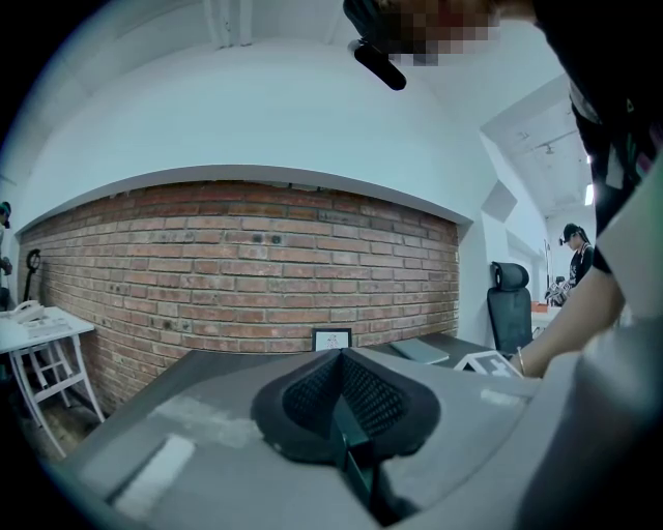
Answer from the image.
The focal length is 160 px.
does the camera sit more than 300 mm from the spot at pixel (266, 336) yes
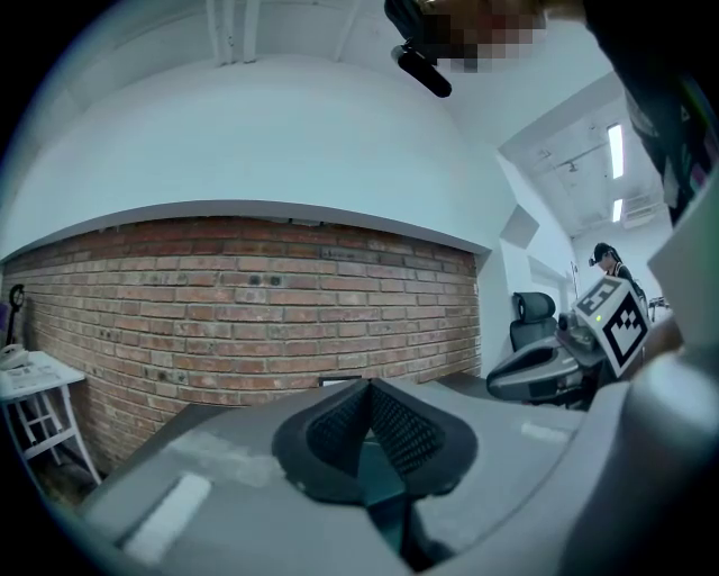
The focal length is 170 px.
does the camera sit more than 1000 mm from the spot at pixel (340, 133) no
